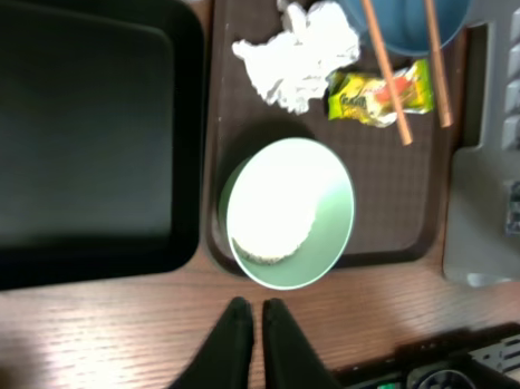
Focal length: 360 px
Q1. Does dragging the brown tray @ 400,173 rightward take it away from the middle of the image?
A1. Yes.

Q2. Is the black tray @ 49,76 more or less of a hazard to an arm working on the left side of the view than to one on the right?
A2. More.

